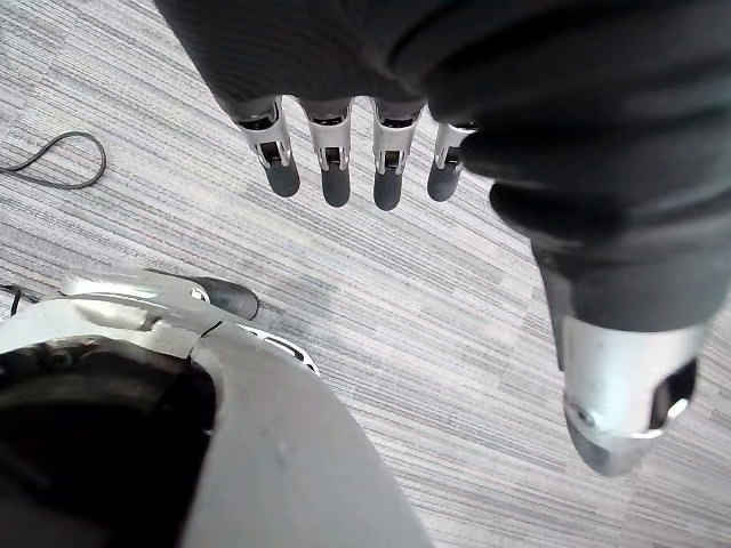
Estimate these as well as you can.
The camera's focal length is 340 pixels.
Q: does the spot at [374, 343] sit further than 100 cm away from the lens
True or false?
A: false
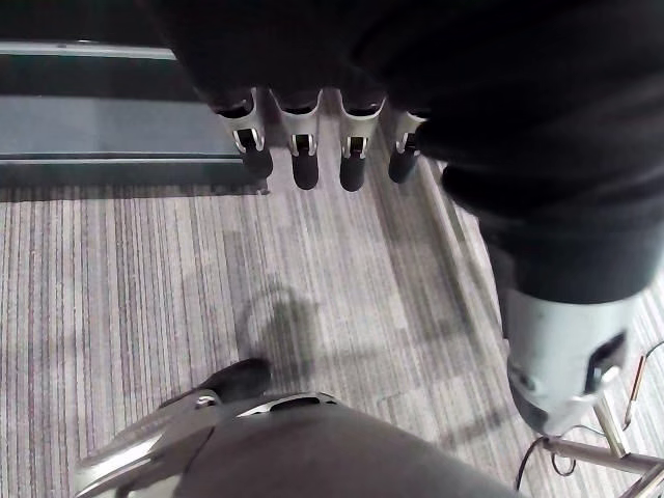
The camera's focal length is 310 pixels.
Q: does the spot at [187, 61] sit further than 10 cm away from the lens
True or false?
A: false
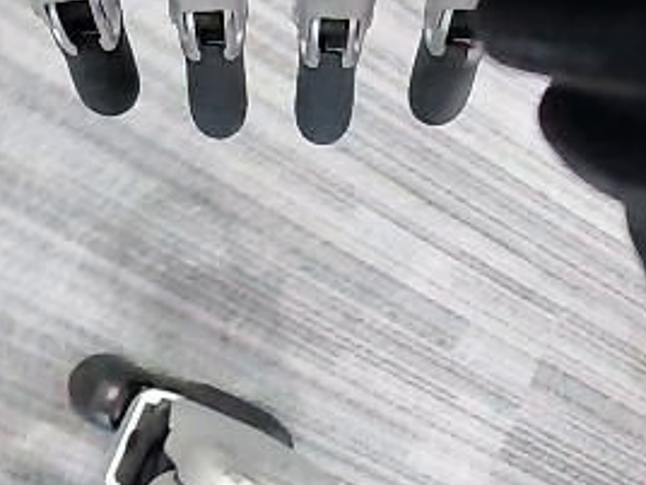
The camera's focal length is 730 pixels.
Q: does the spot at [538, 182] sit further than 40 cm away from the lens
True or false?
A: true
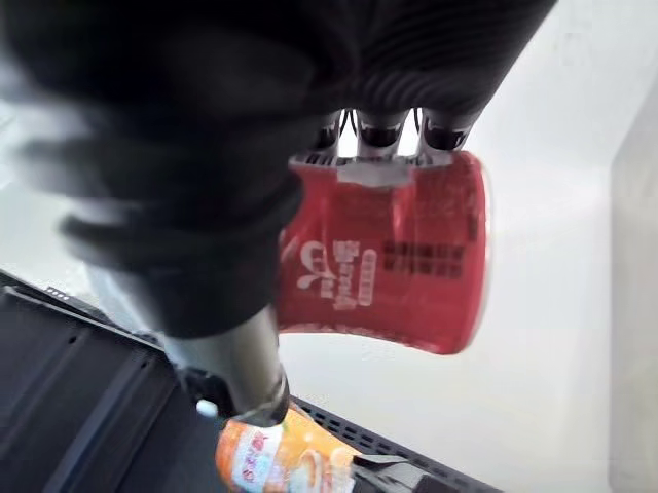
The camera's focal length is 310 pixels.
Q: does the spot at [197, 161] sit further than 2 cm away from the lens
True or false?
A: true
